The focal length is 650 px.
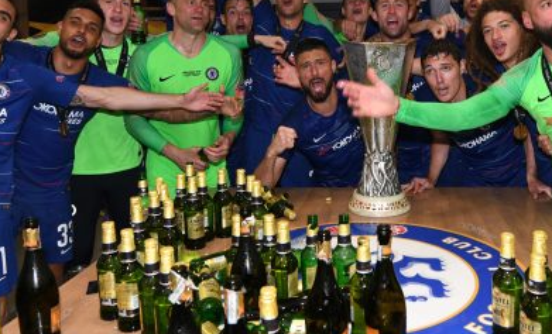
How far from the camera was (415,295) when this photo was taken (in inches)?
73.4

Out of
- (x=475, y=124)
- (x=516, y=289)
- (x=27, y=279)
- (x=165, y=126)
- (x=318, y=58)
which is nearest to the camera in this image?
(x=516, y=289)

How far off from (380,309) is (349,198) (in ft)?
4.25

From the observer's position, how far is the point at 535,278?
1.44 meters

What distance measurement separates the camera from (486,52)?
3.39m

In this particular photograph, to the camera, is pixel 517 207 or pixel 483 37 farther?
pixel 483 37

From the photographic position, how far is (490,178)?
3425 millimetres

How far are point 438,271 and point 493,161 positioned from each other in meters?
1.56

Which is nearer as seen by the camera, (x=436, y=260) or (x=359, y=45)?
(x=436, y=260)

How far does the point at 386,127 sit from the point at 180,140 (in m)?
1.42

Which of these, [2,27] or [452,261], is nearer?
[452,261]

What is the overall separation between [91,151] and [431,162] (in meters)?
1.93

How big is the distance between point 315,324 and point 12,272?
209 cm

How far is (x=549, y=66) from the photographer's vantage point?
249cm

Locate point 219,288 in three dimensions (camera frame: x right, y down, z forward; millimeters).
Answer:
(-139, 315, 1741)

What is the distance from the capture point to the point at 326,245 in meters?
1.80

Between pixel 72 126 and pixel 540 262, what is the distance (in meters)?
2.73

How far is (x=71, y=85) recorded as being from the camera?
317 cm

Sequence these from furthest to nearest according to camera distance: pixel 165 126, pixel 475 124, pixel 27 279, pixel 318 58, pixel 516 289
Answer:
pixel 165 126 → pixel 318 58 → pixel 475 124 → pixel 27 279 → pixel 516 289

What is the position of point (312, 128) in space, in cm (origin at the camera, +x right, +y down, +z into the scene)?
(20, -19, 328)

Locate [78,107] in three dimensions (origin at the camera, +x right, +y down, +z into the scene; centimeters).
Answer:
(-97, -30, 339)

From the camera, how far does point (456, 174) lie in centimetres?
357

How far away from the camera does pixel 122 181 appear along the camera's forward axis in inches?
153
